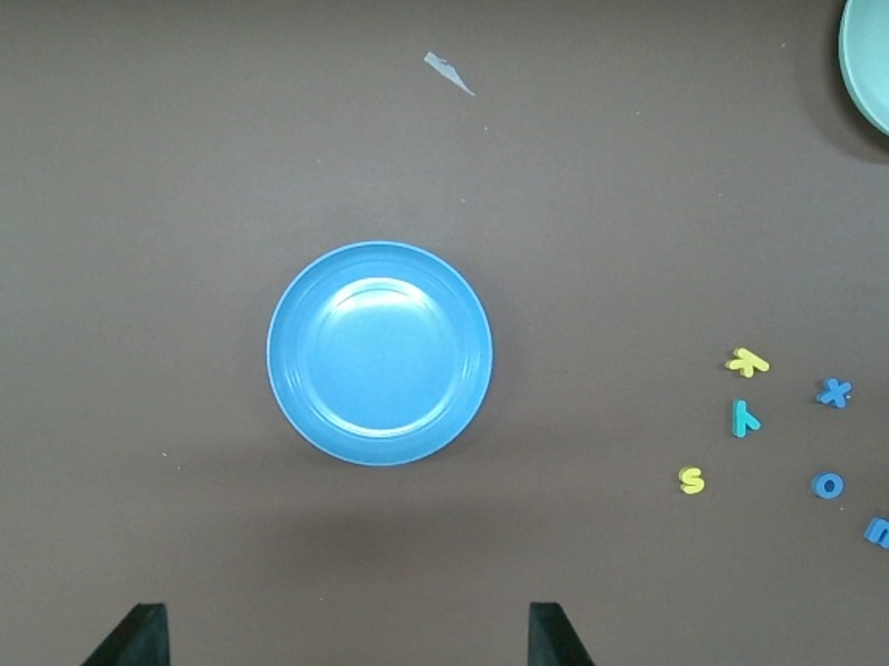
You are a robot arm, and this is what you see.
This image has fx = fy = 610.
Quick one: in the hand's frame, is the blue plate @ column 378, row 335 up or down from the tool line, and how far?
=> Up: 73 mm
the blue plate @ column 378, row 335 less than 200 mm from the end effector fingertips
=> Nope
